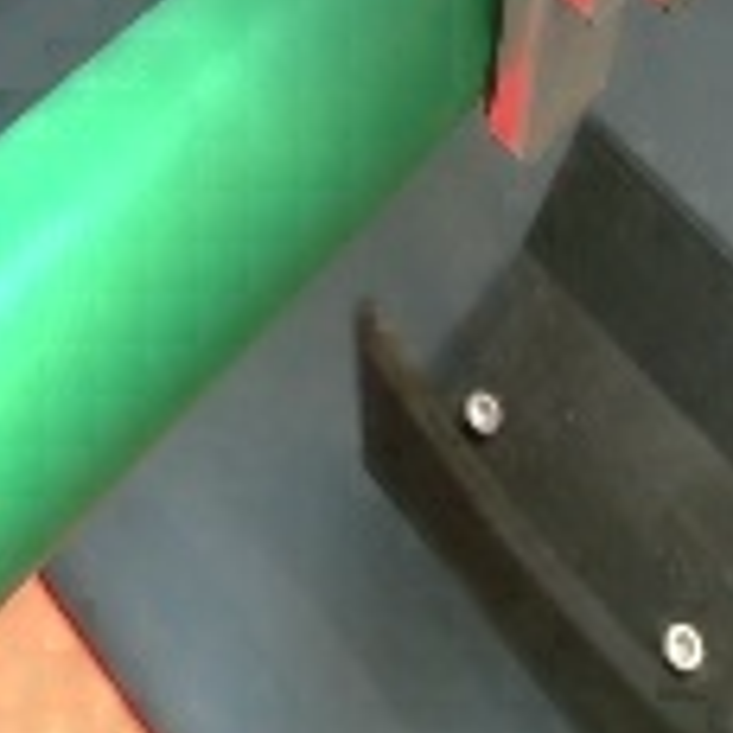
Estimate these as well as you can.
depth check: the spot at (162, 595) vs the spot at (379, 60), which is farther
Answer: The spot at (162, 595).
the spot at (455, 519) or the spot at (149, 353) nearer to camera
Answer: The spot at (149, 353).
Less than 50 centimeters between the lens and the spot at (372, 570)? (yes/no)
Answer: Yes.
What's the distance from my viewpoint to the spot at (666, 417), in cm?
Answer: Approximately 31.2 centimeters.
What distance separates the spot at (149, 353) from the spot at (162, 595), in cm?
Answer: Approximately 19.7 centimeters.
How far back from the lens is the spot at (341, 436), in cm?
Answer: Approximately 32.0 centimeters.
